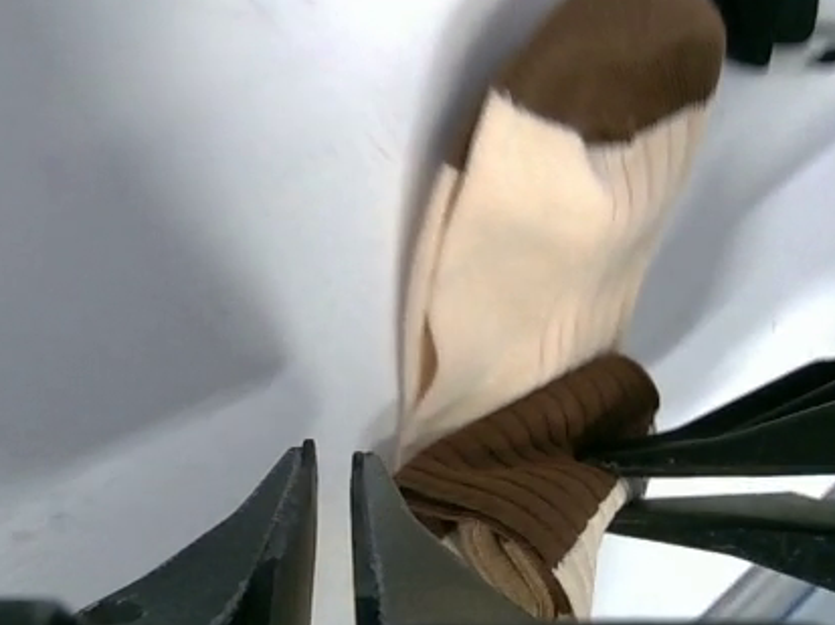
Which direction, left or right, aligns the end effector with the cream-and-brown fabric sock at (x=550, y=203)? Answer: Right
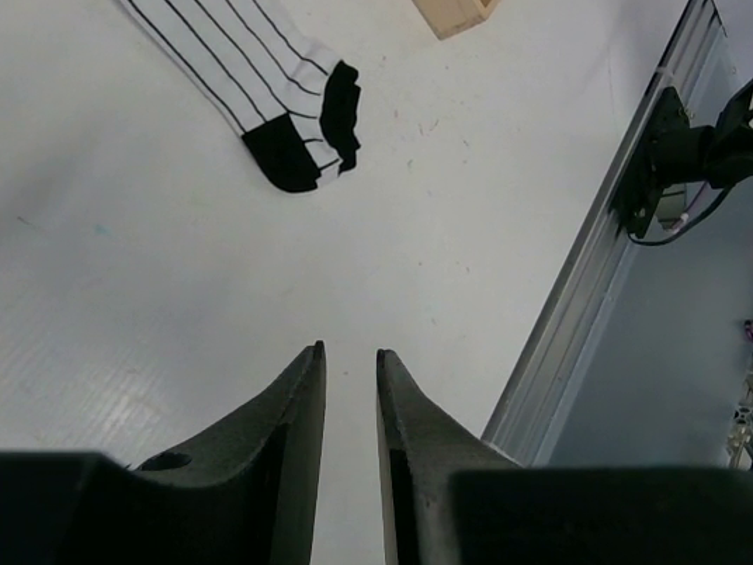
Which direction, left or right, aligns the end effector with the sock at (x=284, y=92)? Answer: Left
